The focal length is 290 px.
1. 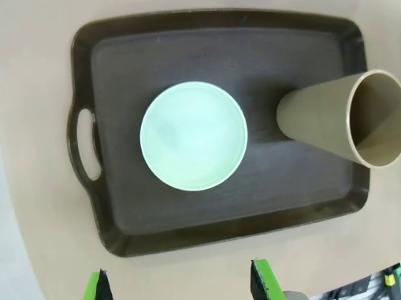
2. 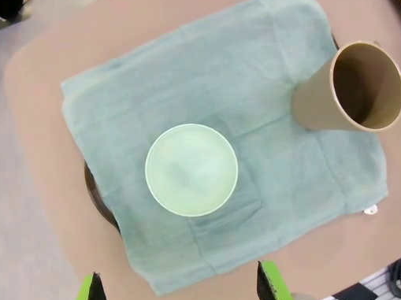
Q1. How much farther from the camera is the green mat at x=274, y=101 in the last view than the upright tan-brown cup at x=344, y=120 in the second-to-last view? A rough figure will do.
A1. 18 cm

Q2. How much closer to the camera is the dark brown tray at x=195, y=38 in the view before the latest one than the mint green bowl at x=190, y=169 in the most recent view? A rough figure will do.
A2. 7 cm

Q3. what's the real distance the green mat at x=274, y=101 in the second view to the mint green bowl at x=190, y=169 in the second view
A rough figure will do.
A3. ~15 cm

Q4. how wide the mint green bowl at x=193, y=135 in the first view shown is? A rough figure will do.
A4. ~11 cm

